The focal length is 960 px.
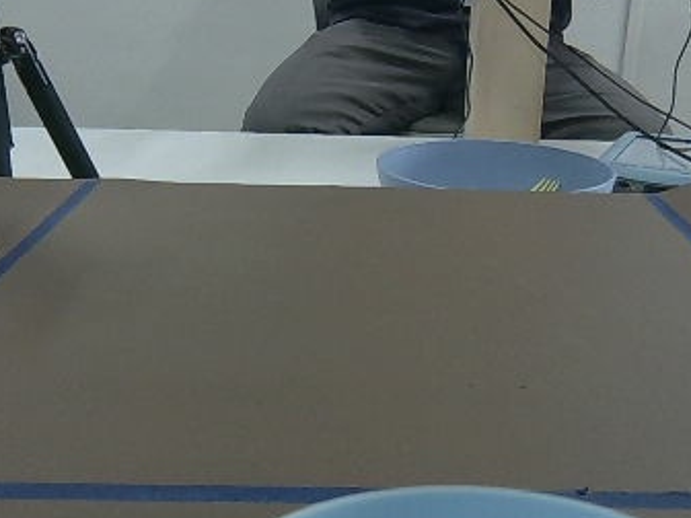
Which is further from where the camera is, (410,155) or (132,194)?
(410,155)

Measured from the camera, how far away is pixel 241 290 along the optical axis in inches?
19.35

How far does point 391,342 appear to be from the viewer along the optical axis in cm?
43.5

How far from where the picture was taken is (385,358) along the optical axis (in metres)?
0.419

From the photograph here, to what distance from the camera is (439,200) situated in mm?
661

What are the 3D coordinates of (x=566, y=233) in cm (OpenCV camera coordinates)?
(13.9, -1.6, 59.7)

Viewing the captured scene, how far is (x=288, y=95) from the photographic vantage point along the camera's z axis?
1443 millimetres

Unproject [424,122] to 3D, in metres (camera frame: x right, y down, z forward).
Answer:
(0.132, -0.227, 1.597)

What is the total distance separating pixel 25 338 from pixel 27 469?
0.114 m

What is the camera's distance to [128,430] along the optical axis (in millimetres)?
355

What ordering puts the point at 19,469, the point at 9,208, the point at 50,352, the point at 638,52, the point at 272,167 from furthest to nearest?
the point at 638,52 > the point at 272,167 > the point at 9,208 > the point at 50,352 > the point at 19,469

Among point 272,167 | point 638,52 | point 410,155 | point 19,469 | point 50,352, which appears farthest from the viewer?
point 638,52

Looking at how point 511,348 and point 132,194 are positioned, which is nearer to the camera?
point 511,348

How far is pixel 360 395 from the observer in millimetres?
384

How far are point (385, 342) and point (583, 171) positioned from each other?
44.6 centimetres

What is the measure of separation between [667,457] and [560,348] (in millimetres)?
96

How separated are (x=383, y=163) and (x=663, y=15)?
1995 millimetres

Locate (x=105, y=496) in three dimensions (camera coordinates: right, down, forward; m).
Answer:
(-0.078, 0.078, 0.314)

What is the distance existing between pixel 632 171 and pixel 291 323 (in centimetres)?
72.0

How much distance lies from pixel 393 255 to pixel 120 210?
189 millimetres

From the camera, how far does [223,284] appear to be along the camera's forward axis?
50.1 centimetres

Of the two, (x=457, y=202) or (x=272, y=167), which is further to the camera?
(x=272, y=167)

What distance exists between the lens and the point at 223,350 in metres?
0.423
